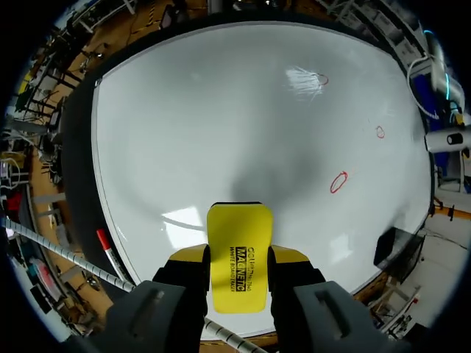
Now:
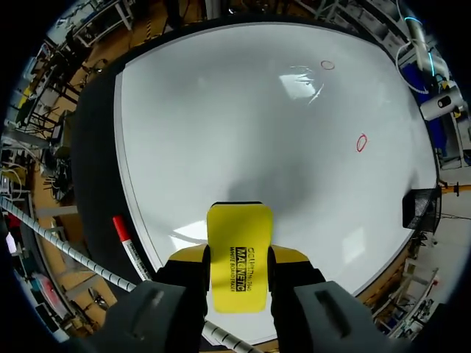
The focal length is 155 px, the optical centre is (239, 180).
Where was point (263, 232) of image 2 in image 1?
moved
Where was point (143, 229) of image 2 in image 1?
[118, 242]
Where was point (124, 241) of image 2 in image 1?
[106, 250]
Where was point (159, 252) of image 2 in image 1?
[131, 261]
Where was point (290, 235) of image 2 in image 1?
hidden
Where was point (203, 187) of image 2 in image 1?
[161, 218]
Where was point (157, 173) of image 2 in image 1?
[126, 199]
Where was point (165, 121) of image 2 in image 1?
[131, 150]
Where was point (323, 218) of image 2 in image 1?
hidden
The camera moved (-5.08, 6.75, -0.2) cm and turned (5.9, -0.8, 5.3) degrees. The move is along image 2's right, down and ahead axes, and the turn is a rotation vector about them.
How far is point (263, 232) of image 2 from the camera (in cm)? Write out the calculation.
In image 1: it moved, so can't triangulate
Depth by eye: about 10.0 cm
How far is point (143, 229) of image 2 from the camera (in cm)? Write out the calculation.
In image 1: (118, 242)
Lens distortion: too large to triangulate
Depth by eye: about 16.7 cm
